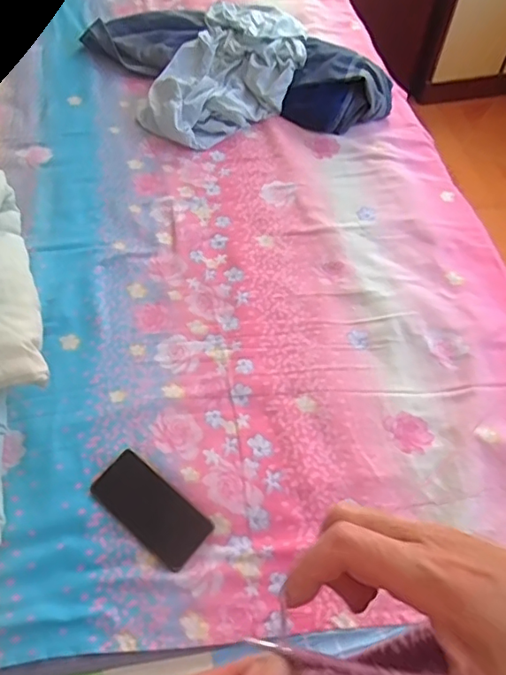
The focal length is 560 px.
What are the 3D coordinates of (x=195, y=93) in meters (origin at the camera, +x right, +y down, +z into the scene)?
(-0.121, -0.511, 1.179)

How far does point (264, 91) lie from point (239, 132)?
11.0 centimetres

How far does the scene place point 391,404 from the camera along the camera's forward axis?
0.830 meters

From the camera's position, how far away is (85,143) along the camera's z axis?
3.850 feet

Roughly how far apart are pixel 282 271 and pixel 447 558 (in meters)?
0.779

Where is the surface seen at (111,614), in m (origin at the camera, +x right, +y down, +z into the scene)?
(-0.173, 0.338, 0.676)

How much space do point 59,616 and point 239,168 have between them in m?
0.848

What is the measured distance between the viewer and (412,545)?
231 mm

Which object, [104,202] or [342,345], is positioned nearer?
[342,345]

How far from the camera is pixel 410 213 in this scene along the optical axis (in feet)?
3.470

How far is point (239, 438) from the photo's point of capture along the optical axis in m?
0.794

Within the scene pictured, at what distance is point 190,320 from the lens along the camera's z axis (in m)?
0.913

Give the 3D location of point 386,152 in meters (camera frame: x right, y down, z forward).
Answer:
(0.274, -0.381, 1.164)

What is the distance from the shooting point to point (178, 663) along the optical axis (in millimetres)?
648

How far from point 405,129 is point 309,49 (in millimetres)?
277

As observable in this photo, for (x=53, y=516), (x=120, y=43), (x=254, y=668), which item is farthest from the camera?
(x=120, y=43)

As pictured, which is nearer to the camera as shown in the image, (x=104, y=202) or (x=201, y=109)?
(x=104, y=202)

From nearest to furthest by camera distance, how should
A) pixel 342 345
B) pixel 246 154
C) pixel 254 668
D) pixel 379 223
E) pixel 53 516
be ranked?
pixel 254 668
pixel 53 516
pixel 342 345
pixel 379 223
pixel 246 154

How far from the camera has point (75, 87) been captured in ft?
4.215

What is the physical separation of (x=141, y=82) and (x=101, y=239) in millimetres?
500

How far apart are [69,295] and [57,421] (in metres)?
0.237

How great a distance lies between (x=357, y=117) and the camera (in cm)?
119.9

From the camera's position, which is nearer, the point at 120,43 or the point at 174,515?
the point at 174,515
